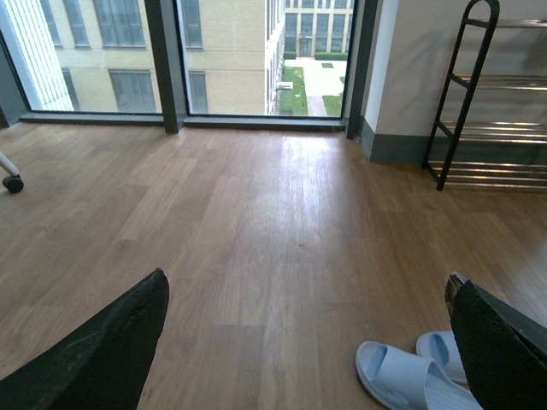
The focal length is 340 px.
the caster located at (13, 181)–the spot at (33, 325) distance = 66.8 cm.
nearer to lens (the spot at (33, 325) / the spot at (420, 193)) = The spot at (33, 325).
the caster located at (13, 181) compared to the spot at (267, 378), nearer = The spot at (267, 378).
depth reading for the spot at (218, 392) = 56.8 cm.
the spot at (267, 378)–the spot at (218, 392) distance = 8.5 cm.
